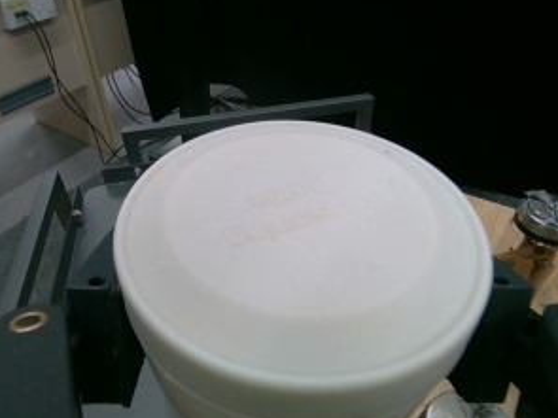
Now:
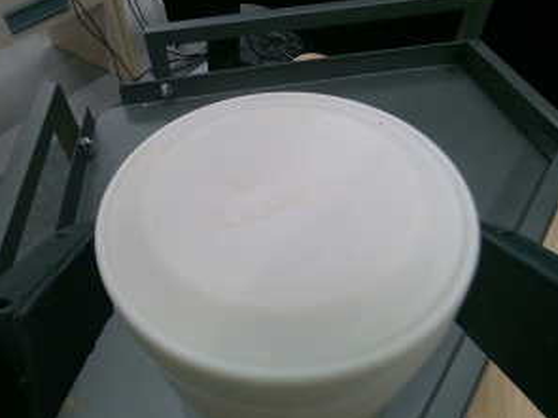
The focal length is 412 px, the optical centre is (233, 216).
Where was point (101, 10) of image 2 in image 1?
[83, 92]
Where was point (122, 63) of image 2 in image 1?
[101, 137]
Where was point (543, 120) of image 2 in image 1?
hidden
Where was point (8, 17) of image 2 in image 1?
out of view
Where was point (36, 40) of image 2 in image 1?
[22, 118]
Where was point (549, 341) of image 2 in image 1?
on the gripper
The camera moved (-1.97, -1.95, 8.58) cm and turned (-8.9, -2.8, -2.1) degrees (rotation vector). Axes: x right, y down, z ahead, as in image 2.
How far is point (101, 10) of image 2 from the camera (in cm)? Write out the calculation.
Match in image 1: (83, 92)
Lens distortion: small
Corrected for the turn = (83, 92) rotated by (8.9, 2.8, 2.1) degrees = (103, 16)
Disparity in y = 16 - 10 = 6 px, too small to triangulate
Depth by eye: about 163.3 cm
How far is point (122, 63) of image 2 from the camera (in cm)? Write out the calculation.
Match in image 1: (101, 137)
Lens distortion: small
Corrected for the turn = (101, 137) rotated by (8.9, 2.8, 2.1) degrees = (122, 65)
Disparity in y = 65 - 63 = 2 px, too small to triangulate
Depth by eye: about 179.9 cm
